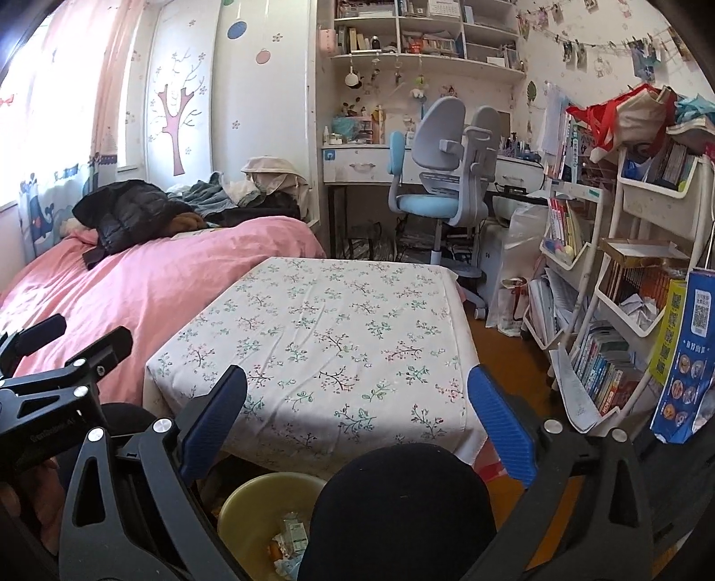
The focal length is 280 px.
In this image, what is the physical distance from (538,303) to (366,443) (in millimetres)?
916

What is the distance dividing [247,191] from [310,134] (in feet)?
1.414

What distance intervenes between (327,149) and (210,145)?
2.319 ft

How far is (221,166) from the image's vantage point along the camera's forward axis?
4.444ft

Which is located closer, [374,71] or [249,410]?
[249,410]

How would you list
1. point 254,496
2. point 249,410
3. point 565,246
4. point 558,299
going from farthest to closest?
point 558,299
point 565,246
point 254,496
point 249,410

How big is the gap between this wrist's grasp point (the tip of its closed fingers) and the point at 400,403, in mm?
198

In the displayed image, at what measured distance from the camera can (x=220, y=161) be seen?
134.1cm

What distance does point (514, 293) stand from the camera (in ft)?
3.322

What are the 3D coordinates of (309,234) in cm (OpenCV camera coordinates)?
(-17.9, -21.2, 102.5)

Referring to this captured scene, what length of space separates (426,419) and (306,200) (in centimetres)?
124.3

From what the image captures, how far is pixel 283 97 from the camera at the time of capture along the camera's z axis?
3.769 feet

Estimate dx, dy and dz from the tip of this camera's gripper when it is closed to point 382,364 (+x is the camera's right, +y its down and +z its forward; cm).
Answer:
(3.5, 6.4, 23.8)

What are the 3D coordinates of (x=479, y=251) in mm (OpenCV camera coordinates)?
(673, -213, 1383)

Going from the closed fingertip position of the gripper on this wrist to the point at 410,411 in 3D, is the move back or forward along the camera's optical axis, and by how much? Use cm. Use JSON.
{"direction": "forward", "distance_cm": 15.3}

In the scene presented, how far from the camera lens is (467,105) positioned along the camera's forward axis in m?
1.477

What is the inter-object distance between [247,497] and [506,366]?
38.97 inches

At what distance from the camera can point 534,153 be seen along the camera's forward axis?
119.0 centimetres

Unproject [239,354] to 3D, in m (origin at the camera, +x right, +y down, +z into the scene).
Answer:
(-0.175, 0.096, 0.380)

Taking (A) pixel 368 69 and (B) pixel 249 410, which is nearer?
(B) pixel 249 410

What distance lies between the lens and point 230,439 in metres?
0.337

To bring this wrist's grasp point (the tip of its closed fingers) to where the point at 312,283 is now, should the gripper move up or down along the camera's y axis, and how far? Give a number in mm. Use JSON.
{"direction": "up", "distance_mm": 52}

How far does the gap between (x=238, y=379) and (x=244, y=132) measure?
1585 millimetres

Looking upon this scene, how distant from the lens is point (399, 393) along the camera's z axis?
0.312m

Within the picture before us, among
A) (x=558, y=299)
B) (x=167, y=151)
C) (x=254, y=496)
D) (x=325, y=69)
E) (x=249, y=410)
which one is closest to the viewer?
(x=249, y=410)

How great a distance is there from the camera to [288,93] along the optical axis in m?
1.136

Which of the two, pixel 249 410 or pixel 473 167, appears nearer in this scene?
pixel 249 410
